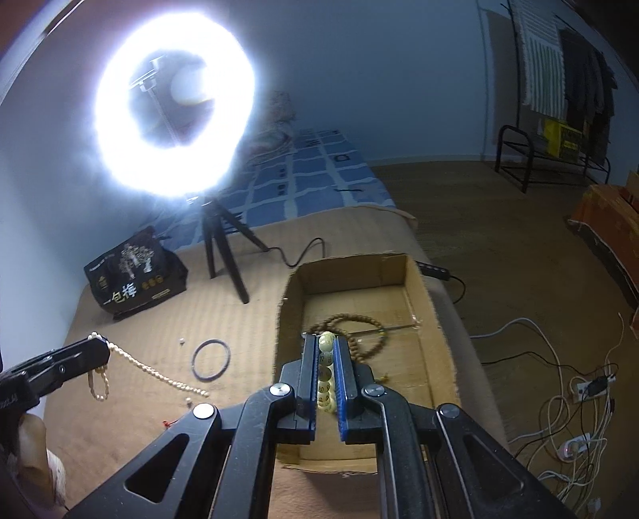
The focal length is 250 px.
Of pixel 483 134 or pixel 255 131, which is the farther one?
pixel 483 134

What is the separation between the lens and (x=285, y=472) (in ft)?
0.69

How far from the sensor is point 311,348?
10.7 centimetres

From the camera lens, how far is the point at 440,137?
1401 millimetres

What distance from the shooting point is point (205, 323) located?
1.268ft

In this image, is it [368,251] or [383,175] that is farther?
[383,175]

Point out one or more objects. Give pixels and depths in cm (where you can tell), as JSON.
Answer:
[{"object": "cream bead bracelet", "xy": [326, 373]}, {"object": "box", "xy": [344, 272], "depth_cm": 35.0}, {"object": "black bangle", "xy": [211, 358]}, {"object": "tripod", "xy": [224, 248], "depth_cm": 37.9}, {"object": "brown bead necklace", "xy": [360, 331]}, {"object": "black bag", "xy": [134, 276], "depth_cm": 40.3}]

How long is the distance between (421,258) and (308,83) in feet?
4.50

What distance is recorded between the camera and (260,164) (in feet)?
3.27

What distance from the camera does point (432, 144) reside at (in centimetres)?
144.4

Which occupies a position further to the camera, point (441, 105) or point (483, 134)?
point (483, 134)

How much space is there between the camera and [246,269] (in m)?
0.47

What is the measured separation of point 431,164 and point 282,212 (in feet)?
4.52

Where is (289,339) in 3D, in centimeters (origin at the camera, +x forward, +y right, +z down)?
(29.3, -4.0, 7.5)

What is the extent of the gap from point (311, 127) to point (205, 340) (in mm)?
1449

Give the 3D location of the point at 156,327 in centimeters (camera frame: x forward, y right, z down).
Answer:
(39.7, -32.5, 9.9)

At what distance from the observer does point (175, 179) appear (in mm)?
296

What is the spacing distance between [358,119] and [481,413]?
161.8cm
